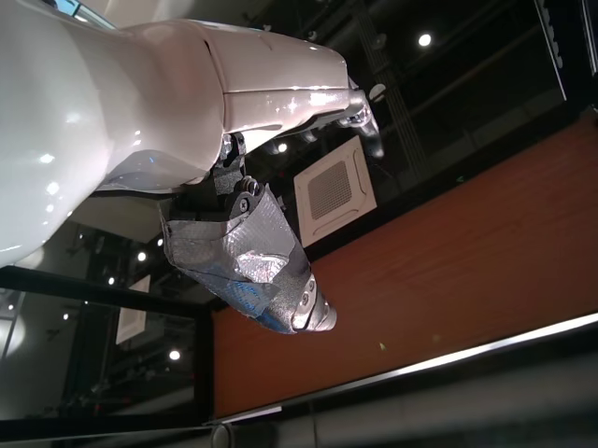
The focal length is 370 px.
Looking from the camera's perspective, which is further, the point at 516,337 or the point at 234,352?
the point at 234,352

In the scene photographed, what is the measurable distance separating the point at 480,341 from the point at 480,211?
0.674ft

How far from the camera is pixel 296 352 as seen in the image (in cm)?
77.4

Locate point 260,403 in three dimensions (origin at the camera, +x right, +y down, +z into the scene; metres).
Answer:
(-0.102, 0.388, 0.798)

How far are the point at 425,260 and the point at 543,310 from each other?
191 mm

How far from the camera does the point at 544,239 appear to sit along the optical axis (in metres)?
0.534

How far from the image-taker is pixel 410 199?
0.683 metres

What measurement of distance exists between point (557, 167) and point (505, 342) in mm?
270

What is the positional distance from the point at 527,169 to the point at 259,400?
686mm

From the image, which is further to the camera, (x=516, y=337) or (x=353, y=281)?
(x=353, y=281)

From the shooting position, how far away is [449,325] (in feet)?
1.926

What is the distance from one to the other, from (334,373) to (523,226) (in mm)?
417

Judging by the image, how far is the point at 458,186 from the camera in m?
0.644

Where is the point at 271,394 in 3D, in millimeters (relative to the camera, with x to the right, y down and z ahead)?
(-77, 361, 784)

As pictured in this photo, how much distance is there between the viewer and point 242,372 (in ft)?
2.820

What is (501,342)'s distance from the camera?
53.0 cm

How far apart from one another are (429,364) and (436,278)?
0.139m

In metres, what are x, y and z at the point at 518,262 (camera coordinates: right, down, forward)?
(0.312, 0.057, 0.547)

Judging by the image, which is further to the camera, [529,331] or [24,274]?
[24,274]

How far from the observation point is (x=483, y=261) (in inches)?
22.87

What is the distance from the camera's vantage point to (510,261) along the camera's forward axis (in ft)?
1.820
